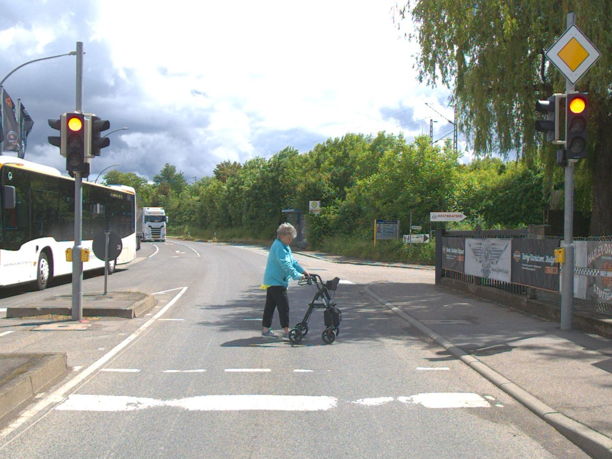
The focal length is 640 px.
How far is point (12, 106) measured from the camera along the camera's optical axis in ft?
106

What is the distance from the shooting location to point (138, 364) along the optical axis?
23.5ft

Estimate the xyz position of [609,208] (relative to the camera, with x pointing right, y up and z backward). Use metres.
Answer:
(9.51, 0.63, -20.00)

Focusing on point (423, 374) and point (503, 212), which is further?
point (503, 212)

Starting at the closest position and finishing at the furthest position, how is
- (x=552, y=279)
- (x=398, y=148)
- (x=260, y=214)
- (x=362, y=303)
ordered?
(x=552, y=279) < (x=362, y=303) < (x=398, y=148) < (x=260, y=214)

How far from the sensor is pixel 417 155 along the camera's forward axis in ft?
123

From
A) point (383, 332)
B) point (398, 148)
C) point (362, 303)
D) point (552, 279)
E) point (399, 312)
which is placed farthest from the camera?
point (398, 148)

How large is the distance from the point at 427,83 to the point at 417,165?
20218mm

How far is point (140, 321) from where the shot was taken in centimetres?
1038

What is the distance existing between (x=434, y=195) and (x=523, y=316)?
84.1ft

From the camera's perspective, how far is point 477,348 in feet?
26.1

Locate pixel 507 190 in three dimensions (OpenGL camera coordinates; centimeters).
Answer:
(1151, 213, -3635)

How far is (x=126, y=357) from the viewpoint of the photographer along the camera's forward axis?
24.8 ft

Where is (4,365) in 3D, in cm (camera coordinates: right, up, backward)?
(-296, -126, -627)

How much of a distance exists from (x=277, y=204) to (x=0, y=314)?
166 feet

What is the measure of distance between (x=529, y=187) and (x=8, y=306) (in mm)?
29747

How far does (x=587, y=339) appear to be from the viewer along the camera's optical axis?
822 cm

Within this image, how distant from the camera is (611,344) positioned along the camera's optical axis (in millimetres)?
7767

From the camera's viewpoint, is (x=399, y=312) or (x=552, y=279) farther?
(x=399, y=312)

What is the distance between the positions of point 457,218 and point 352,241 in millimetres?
7758

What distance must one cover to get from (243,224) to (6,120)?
1770 inches

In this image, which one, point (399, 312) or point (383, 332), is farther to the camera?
point (399, 312)

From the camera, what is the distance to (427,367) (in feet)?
23.4
